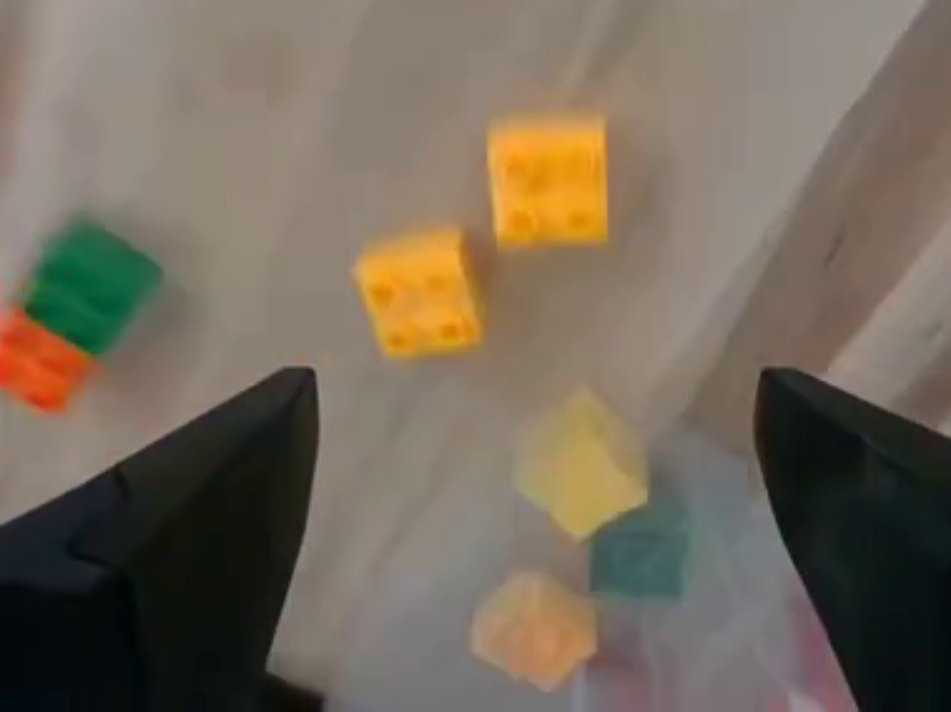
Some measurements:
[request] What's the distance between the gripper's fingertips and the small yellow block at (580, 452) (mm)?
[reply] 142 millimeters
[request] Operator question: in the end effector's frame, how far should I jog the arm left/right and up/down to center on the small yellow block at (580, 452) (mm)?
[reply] right by 22 millimeters and down by 80 millimeters
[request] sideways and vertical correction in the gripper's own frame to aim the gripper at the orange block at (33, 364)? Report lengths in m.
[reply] left by 0.152 meters and down by 0.063 meters
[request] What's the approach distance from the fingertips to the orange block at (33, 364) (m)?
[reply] 0.138 meters
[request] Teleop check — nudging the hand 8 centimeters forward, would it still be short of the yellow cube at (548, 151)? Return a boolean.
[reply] true
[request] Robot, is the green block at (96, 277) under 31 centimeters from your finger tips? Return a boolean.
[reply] true
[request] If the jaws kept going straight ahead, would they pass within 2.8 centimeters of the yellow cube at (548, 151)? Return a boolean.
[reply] true
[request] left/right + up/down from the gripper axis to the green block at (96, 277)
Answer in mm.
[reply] left by 128 millimeters and down by 34 millimeters
